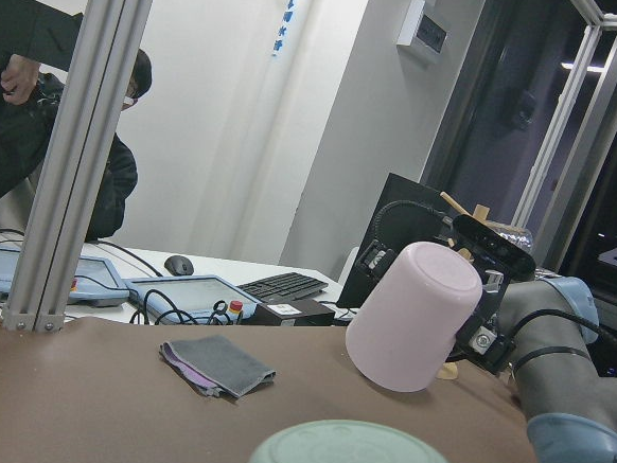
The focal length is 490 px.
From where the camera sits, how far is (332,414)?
2.190ft

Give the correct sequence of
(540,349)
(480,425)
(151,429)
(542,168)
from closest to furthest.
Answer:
(540,349), (151,429), (480,425), (542,168)

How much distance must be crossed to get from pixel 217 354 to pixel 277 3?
2287mm

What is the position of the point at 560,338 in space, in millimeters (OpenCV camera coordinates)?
(235, 100, 460)

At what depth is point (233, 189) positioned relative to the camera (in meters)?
2.700

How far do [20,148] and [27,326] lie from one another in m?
0.730

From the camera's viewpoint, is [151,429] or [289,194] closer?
[151,429]

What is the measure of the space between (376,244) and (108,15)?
1.339 ft

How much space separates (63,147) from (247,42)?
2.127m

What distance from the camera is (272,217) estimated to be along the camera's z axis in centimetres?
265.5

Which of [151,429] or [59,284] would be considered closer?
[151,429]

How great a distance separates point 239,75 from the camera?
2.545m

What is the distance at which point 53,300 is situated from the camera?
618 mm

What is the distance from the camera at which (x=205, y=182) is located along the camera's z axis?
263.1cm

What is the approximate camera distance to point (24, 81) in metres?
1.075

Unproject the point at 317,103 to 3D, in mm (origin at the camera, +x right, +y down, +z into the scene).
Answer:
(46, -660, 2522)

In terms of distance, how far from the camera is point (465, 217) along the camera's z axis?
0.490 m

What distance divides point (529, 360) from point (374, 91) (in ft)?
7.696

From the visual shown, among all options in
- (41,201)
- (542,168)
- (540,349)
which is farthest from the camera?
(542,168)

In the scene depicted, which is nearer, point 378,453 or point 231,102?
point 378,453

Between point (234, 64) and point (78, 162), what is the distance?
6.814 ft

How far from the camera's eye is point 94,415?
19.72 inches

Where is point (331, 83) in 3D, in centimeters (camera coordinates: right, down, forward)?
(11.5, -75.0, 247.9)
